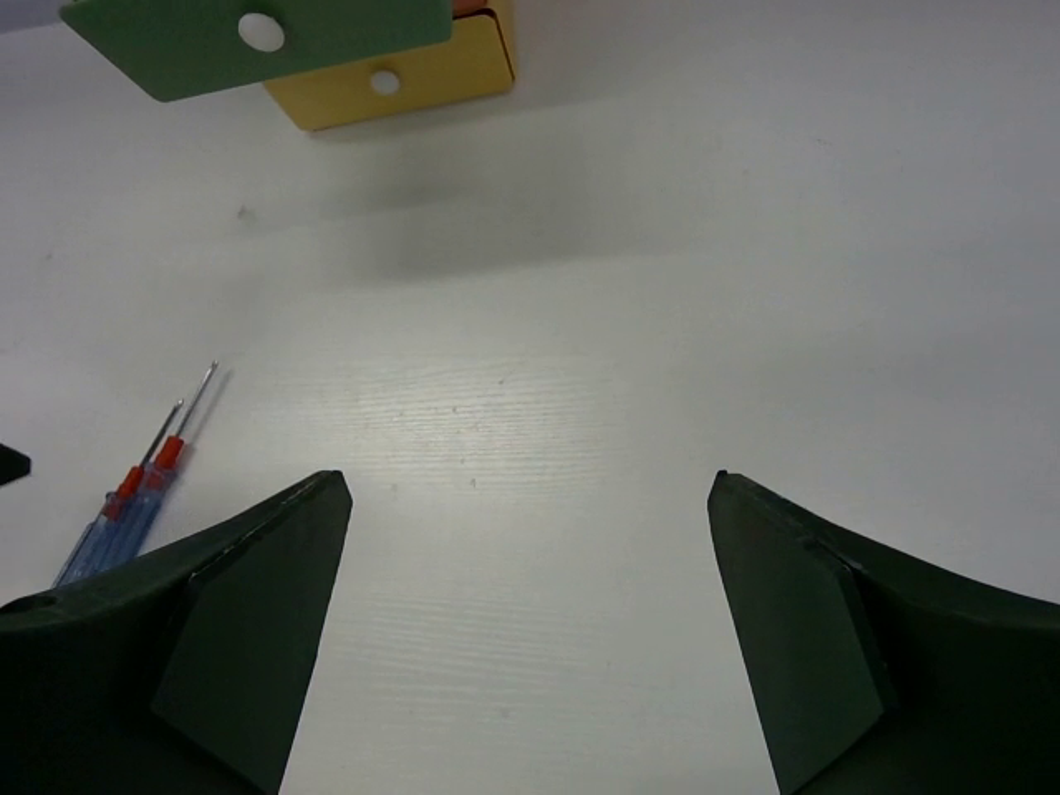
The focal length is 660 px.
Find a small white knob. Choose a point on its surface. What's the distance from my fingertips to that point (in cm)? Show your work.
Where the fingertips would meet: pixel (524, 486), depth: about 14.9 cm
Small white knob: pixel (259, 32), depth: about 32.3 cm
Ahead = object depth - fingertip depth = 32.3 - 14.9 = 17.4 cm
Right of the fingertips: about -13.3 cm
Down from the fingertips: about -20.2 cm
Total distance = sqrt(ahead^2 + right^2 + down^2) = sqrt(17.4^2 + (-13.3)^2 + (-20.2)^2) = 29.8 cm
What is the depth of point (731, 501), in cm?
13.1
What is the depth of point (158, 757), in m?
0.077
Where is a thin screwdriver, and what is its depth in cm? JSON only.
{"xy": [96, 534], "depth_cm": 44.1}
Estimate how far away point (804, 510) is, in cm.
11.0
